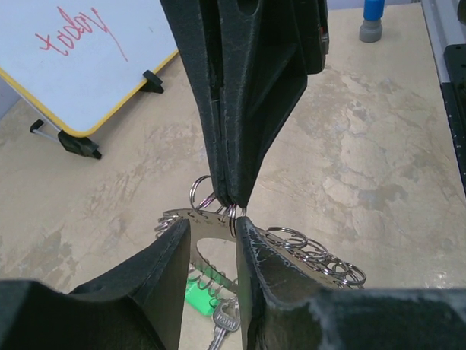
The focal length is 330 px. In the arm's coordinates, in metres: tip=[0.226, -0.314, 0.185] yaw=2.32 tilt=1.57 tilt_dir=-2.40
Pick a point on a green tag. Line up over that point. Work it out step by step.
Green tag: at (200, 300)
Going straight down, the gripper lands at: (269, 334)
Gap right in the image ≈ -0.058 m
Gap up in the image ≈ 0.030 m
Image right, in the arm's axes = (cos(yaw), sin(yaw)) = (cos(2.32), sin(2.32)) = (-0.681, 0.732)
Image up, in the arm's axes = (-sin(yaw), cos(yaw)) = (-0.732, -0.681)
Move = gap right · image right + gap up · image up = -0.058 · (-0.681, 0.732) + 0.030 · (-0.732, -0.681) = (0.018, -0.063) m
New position = tip + move = (0.226, -0.314) + (0.018, -0.063) = (0.244, -0.377) m
Length of the move = √(0.018² + (-0.063)²) = 0.066 m
Lined up already (within 0.02 m)? 0.066 ≥ 0.02, so no
